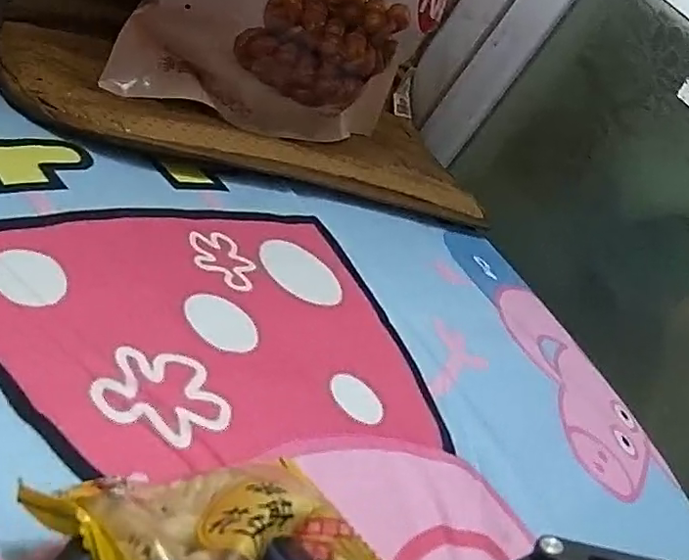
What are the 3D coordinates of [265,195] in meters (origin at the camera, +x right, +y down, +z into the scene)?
(-0.038, -0.042, 0.358)

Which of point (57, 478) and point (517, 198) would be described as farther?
point (517, 198)

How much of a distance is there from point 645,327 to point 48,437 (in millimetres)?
495

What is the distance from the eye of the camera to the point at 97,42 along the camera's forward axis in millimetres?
394

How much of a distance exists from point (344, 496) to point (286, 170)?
0.654 ft

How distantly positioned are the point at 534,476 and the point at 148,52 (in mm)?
285

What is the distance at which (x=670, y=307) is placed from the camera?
0.538 meters

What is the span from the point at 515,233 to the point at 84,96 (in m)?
0.396

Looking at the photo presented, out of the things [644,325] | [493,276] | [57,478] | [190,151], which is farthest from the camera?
[644,325]

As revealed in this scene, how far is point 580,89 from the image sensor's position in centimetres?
57.4

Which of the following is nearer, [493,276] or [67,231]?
[67,231]

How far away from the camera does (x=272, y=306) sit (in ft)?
0.938

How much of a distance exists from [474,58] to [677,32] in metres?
0.183

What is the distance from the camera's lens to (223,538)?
13.9 cm

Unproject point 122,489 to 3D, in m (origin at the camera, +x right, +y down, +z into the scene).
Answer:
(-0.045, 0.043, 0.141)

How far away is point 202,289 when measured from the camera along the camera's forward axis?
0.266m

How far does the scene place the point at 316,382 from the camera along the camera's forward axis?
0.862 feet

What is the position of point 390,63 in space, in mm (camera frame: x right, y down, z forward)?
(33, -138, 451)

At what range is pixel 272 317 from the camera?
0.279 meters

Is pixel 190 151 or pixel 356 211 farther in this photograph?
pixel 356 211

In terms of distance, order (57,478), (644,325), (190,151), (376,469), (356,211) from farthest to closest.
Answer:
(644,325) → (356,211) → (190,151) → (376,469) → (57,478)

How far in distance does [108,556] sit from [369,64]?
36.2 centimetres

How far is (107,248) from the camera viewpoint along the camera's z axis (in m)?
0.253
